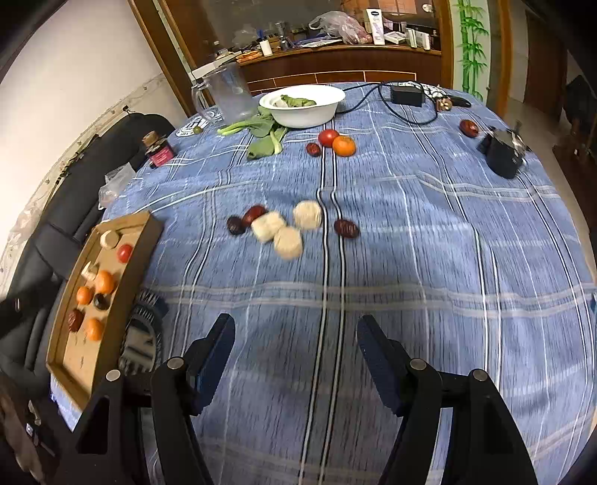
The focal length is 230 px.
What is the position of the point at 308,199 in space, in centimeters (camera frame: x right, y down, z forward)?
(1.3, -6.1, 23.8)

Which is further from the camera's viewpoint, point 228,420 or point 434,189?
point 434,189

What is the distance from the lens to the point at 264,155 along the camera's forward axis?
325mm

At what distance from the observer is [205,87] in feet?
1.149

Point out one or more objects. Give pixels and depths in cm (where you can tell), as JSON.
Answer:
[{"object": "white bowl", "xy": [302, 106]}, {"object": "black cup", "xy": [502, 153]}, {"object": "clear pitcher", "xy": [231, 93]}, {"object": "orange", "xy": [343, 146], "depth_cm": 27.9}]

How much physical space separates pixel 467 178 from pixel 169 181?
49.6cm

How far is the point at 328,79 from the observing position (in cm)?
69.7

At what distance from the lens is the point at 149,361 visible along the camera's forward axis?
0.641 ft

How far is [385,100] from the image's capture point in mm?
377

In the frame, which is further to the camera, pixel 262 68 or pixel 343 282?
pixel 262 68

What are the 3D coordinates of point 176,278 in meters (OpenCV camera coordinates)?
(-0.140, 0.026, 0.245)

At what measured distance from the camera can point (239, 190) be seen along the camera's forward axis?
0.882ft

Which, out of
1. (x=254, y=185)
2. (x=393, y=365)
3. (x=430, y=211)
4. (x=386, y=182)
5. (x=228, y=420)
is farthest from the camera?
(x=254, y=185)

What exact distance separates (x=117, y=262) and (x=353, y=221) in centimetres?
36.5

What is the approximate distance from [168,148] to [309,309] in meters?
0.478

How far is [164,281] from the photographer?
0.248 metres

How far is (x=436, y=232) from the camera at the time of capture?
0.626 feet

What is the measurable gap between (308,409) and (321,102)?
453 millimetres
